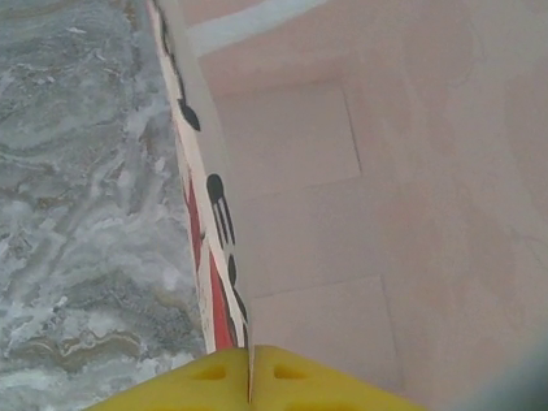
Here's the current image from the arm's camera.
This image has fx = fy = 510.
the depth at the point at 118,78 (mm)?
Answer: 342
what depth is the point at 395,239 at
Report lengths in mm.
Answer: 304
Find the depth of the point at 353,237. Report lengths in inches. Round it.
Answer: 12
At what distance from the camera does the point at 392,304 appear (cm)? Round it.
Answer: 31
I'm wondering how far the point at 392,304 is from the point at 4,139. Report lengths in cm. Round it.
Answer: 27
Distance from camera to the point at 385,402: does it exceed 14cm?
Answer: No.
